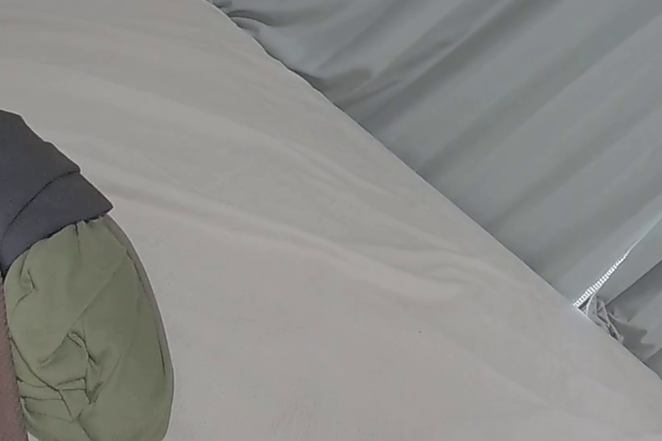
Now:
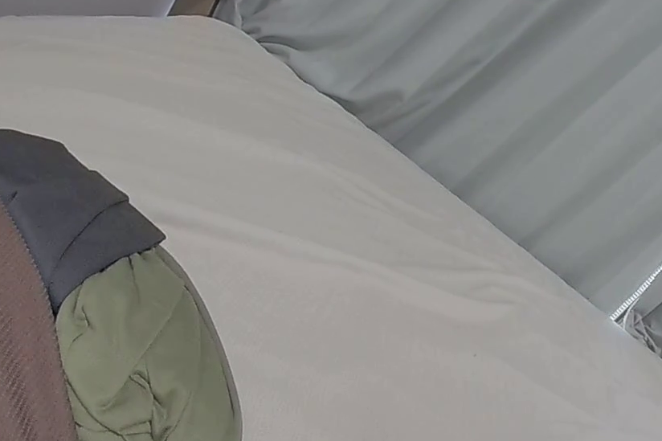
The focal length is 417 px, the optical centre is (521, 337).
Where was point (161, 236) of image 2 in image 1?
[108, 206]
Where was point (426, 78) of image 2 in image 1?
[395, 57]
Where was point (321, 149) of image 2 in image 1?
[282, 124]
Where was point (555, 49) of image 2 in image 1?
[526, 33]
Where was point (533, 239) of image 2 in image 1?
[498, 223]
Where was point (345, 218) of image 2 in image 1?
[299, 193]
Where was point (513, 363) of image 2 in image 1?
[462, 342]
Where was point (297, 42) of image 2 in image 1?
[268, 17]
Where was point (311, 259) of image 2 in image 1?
[259, 232]
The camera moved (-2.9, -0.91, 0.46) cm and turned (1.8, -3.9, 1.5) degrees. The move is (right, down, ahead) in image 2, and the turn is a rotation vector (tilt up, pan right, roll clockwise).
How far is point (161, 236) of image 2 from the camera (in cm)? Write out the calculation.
Match in image 1: (108, 206)
Lens distortion: too large to triangulate
Estimated depth ~ 22.1 cm
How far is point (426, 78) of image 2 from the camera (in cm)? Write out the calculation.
Match in image 1: (395, 57)
Lens distortion: too large to triangulate
Estimated depth ~ 89.3 cm
